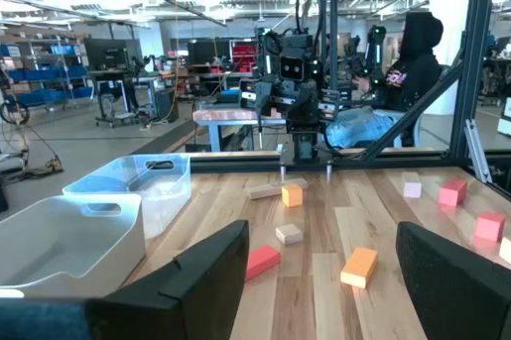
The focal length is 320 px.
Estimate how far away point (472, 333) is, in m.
0.069
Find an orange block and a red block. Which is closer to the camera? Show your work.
Orange block: at (360, 266), depth ≈ 38.0 cm
Red block: at (490, 221), depth ≈ 44.3 cm
Compare the depths: 38.0 < 44.3
Answer: orange block
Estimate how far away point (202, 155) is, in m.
0.836
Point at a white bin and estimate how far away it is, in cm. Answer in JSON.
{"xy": [63, 251], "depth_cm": 43.9}
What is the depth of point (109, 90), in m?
4.272
